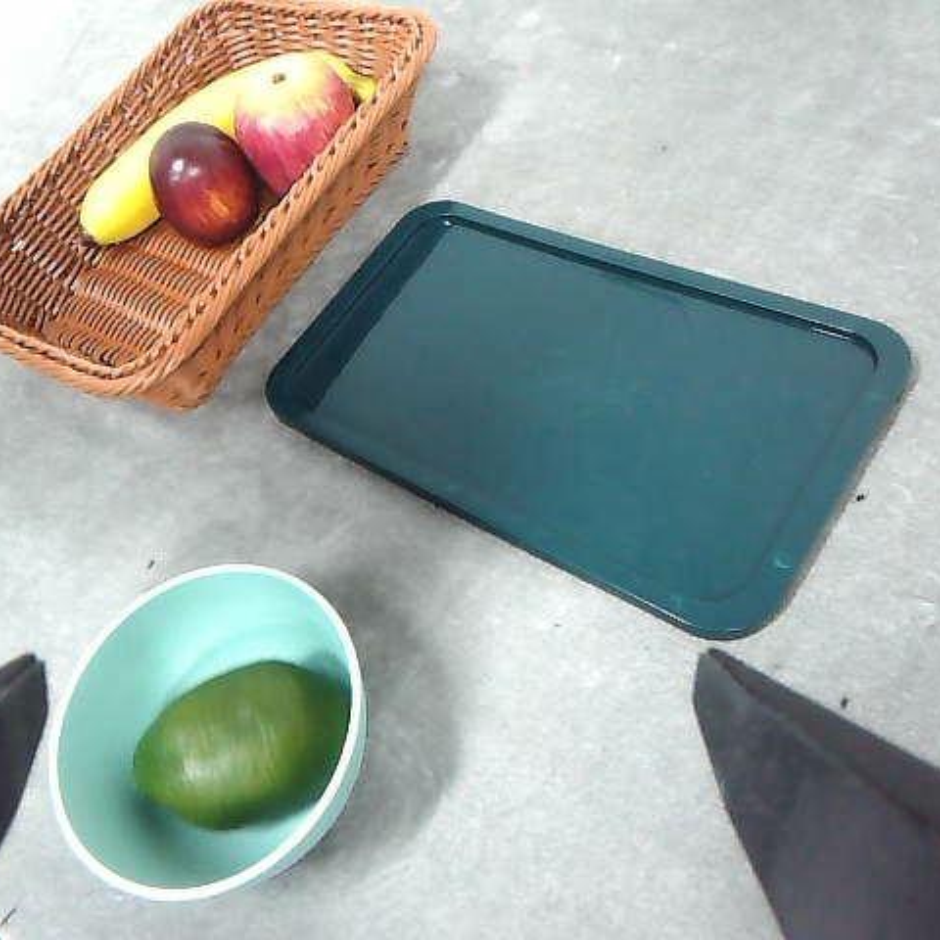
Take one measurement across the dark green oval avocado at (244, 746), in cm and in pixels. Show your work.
Real size: about 5.3 cm
Edge pixels: (226, 673), (262, 819)
Size in pixels = sqrt((262 - 226)^2 + (819 - 673)^2) = 150 px
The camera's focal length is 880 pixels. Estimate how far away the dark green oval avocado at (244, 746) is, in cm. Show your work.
Distance = focal length * real size / size in pixels = 880 * 5.3 / 150 = 31.1 cm
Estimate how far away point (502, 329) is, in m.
0.445
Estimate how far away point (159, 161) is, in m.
0.498
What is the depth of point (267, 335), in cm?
49.6
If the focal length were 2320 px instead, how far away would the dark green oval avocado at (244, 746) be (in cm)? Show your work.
Distance = focal length * real size / size in pixels = 2320 * 5.3 / 150 = 82.0 cm
